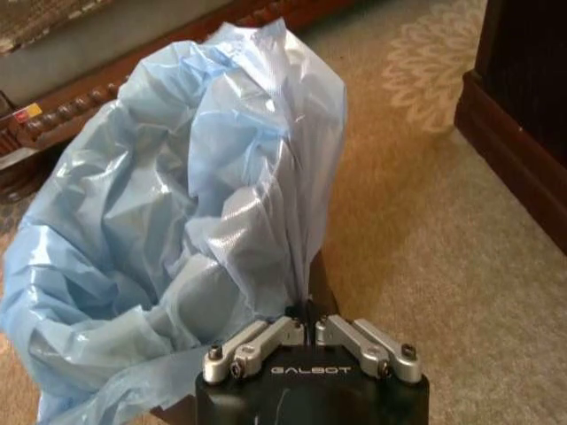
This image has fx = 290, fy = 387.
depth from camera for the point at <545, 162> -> 0.360 m.
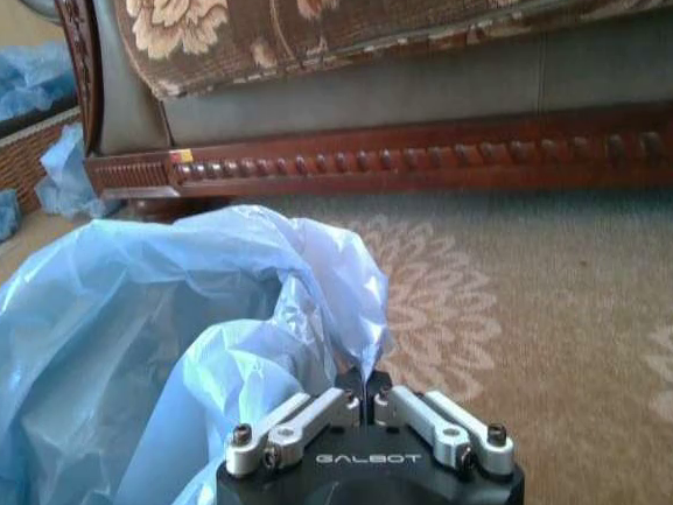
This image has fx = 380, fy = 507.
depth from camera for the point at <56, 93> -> 1.220 m.
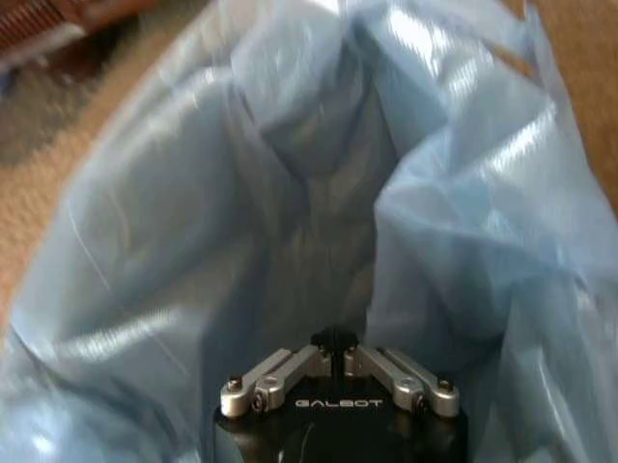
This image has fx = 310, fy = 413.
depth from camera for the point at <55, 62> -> 0.660 m.
